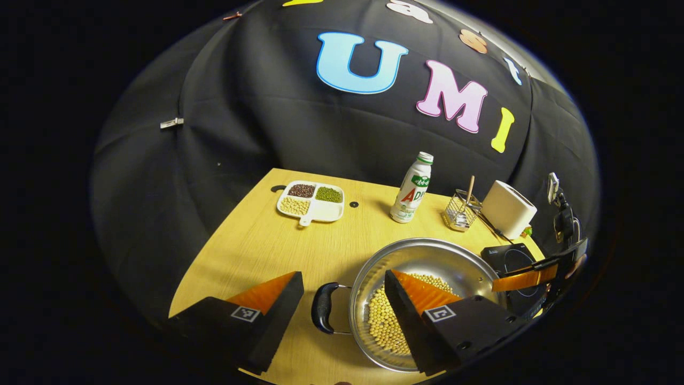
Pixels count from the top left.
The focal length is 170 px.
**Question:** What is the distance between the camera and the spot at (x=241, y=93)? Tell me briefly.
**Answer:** Around 0.42 m.

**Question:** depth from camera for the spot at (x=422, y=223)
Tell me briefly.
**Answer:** About 0.44 m.

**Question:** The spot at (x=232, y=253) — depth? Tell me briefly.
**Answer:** Around 0.24 m.

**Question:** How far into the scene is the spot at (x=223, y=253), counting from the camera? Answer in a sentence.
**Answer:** It's 0.24 m away.

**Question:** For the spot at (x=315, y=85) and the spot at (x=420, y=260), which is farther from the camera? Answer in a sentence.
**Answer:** It's the spot at (x=315, y=85).

